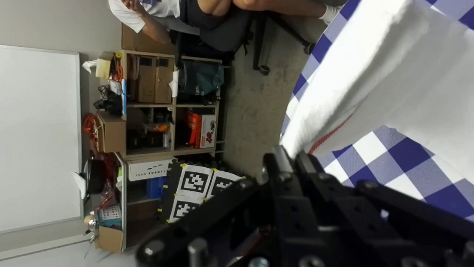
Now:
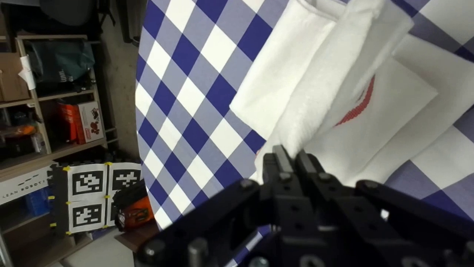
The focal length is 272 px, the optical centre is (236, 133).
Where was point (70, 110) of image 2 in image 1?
[195, 119]
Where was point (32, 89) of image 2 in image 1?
[174, 97]
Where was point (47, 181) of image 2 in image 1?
[166, 171]
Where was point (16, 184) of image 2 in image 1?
[146, 167]
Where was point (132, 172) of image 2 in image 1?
[231, 182]
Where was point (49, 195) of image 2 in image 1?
[164, 184]
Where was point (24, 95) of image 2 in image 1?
[168, 100]
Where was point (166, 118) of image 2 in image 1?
hidden
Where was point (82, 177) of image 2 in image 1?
[191, 176]
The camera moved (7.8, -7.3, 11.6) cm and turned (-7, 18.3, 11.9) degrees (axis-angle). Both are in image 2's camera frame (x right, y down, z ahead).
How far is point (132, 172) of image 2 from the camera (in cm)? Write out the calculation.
In image 1: (231, 182)
Lens distortion: small
With the camera's turn undone = (231, 182) rotated by (7, -18.3, -11.9) degrees = (149, 159)
Parallax in x = 149 - 132 = 17 px
Pixels from centre = 149 - 236 = -87 px
Depth = (focal length * move right - pixels from centre * move ahead) / parallax = (272 * 7.8 - (-87) * 11.6) / 17 = (2121.6 - (-1009.2)) / 17 = 3130.8 / 17 = 184.2 cm
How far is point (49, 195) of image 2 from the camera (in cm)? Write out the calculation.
In image 1: (164, 184)
Lens distortion: small
With the camera's turn undone = (164, 184) rotated by (7, -18.3, -11.9) degrees = (73, 180)
Parallax in x = 73 - 49 = 24 px
Pixels from centre = 73 - 236 = -163 px
Depth = (focal length * move right - pixels from centre * move ahead) / parallax = (272 * 7.8 - (-163) * 11.6) / 24 = (2121.6 - (-1890.8)) / 24 = 4012.4 / 24 = 167.2 cm
